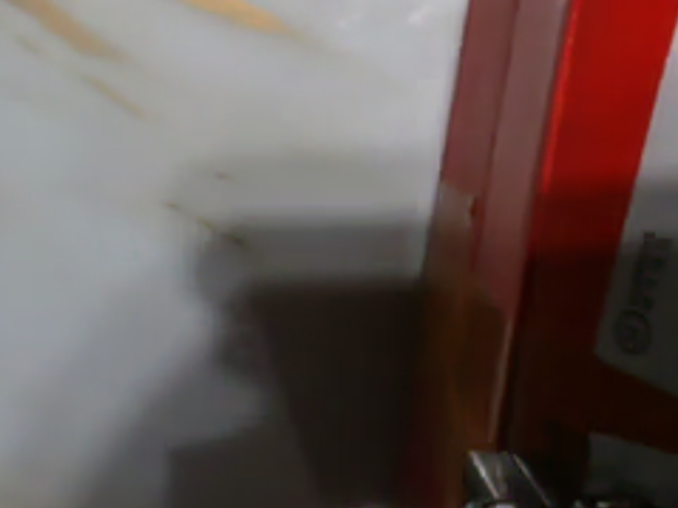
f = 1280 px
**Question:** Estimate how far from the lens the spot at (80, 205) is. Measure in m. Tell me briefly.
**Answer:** Approximately 0.359 meters.

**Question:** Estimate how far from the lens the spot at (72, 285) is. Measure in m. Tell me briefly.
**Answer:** Approximately 0.363 meters.

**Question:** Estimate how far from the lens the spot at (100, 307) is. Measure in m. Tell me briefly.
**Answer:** Approximately 0.364 meters.

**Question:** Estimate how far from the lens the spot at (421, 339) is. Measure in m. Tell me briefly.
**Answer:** Approximately 0.358 meters.

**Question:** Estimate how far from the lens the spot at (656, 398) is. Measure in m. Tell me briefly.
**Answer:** Approximately 0.220 meters.

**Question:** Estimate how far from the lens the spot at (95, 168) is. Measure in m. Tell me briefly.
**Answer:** Approximately 0.357 meters.

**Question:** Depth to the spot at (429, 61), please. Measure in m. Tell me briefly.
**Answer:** Depth: 0.356 meters.

